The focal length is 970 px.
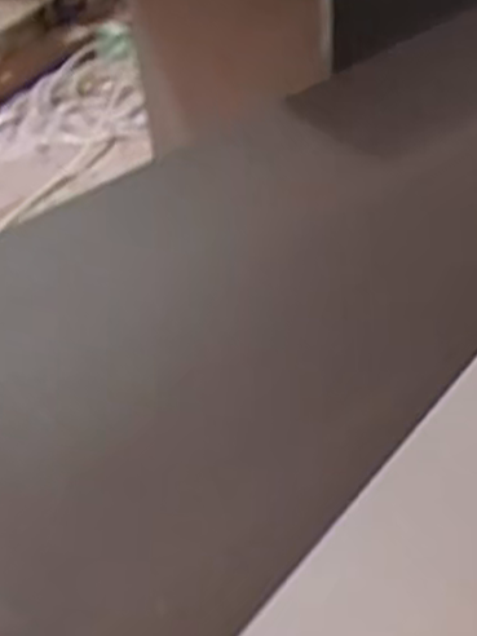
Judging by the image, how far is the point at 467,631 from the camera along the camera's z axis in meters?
0.60

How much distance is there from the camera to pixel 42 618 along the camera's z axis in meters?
0.64

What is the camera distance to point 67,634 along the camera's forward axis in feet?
2.11

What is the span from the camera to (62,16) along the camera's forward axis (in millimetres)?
2263

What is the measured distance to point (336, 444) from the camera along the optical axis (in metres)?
0.76

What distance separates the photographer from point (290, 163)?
100.2cm

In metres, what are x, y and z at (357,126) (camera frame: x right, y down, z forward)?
(0.122, -0.192, 0.995)

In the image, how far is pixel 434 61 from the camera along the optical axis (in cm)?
112.7

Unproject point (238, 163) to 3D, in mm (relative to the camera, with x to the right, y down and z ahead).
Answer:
(2, -154, 1011)

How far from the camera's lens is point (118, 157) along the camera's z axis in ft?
6.73

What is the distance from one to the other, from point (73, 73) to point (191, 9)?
80.0cm

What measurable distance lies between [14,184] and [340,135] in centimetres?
112.3

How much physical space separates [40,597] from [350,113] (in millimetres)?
588

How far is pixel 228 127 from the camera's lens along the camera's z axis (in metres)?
1.01

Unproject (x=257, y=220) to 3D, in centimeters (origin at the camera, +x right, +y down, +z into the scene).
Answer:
(2.2, -10.0, 103.5)
